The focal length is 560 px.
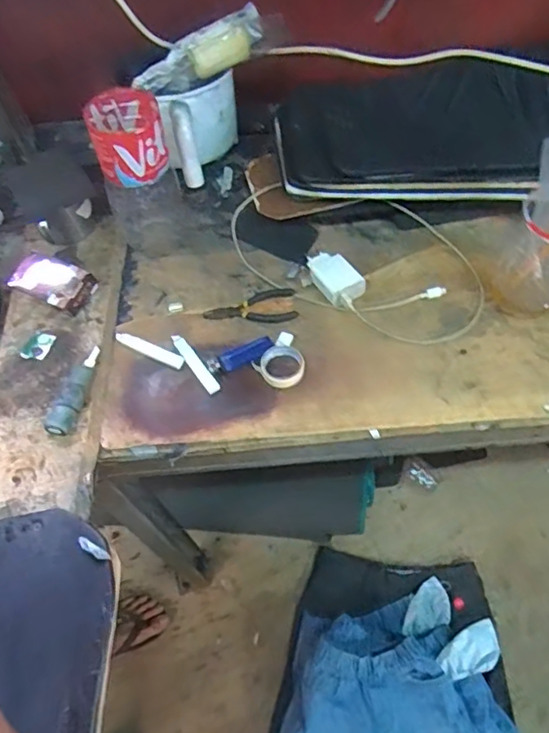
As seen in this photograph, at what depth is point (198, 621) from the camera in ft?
4.132

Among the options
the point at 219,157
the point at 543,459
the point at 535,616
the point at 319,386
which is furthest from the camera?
the point at 543,459

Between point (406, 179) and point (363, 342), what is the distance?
0.693 ft

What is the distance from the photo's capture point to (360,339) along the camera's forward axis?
2.174 feet

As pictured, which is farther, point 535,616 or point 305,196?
point 535,616

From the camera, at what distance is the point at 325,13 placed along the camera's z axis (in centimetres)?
101.9

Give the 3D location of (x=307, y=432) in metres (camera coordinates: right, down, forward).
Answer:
(0.036, 0.071, 0.611)

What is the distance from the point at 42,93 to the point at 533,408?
37.73 inches

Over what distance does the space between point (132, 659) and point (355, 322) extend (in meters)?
0.960

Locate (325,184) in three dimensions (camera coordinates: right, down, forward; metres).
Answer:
(0.063, -0.228, 0.698)

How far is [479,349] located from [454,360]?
0.033 metres

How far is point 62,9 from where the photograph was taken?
0.788 m

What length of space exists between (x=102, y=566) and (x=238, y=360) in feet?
0.848

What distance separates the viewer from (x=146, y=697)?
118.1 centimetres

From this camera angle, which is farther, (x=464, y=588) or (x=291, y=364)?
(x=464, y=588)

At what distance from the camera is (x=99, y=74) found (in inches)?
38.26

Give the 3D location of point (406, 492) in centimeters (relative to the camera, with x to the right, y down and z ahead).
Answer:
(31.8, 30.2, 135.9)

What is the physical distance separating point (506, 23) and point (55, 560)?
3.393 feet

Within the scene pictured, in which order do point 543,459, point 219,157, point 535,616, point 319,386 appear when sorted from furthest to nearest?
point 543,459 > point 535,616 > point 219,157 > point 319,386

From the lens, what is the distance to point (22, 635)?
1.711 ft

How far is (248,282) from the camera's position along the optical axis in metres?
0.719

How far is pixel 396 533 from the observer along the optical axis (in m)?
1.313

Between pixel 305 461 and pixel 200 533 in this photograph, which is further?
pixel 200 533
